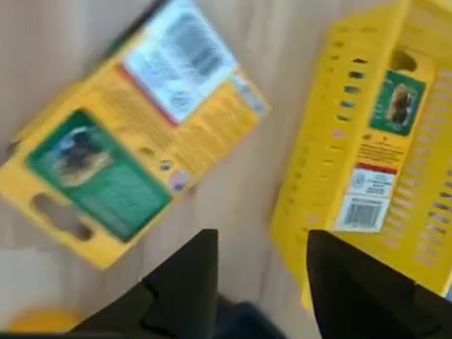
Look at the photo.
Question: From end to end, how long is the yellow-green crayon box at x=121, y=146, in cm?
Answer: Estimated 11.4 cm.

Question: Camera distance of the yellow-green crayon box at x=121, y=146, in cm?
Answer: The depth is 18.9 cm.

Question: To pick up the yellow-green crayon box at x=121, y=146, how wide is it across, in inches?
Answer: Roughly 2.7 in.

